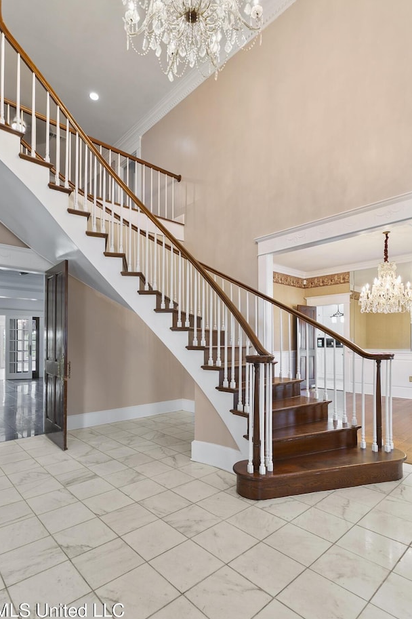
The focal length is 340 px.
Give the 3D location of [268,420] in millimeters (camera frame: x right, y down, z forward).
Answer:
(512, 911, 2799)

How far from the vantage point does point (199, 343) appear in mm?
3691

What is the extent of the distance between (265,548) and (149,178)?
6.35 m

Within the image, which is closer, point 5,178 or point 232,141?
point 5,178

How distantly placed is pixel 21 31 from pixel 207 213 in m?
3.69

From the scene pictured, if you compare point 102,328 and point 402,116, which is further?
point 102,328

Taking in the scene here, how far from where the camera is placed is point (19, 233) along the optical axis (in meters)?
4.55

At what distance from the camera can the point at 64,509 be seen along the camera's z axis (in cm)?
263

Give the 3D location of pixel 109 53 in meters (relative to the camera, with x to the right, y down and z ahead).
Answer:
(-1.50, -3.98, 5.40)

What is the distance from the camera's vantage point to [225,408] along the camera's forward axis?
3.30 metres

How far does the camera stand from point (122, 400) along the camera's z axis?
547 centimetres

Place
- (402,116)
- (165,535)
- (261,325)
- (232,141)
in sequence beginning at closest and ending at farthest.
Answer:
(165,535) → (402,116) → (261,325) → (232,141)

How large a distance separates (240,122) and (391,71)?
6.74ft

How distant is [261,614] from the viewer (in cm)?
160

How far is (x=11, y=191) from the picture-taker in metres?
3.61

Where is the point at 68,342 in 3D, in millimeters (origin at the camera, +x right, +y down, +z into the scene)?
(-1924, 466, 4787)

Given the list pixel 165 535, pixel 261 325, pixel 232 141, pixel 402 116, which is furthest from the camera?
pixel 232 141

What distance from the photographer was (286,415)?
3.37 metres

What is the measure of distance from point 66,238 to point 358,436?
4085 millimetres

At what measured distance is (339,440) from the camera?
10.9ft

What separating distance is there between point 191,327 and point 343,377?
164 centimetres

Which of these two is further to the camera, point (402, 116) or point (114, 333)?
point (114, 333)

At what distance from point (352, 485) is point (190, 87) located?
620cm
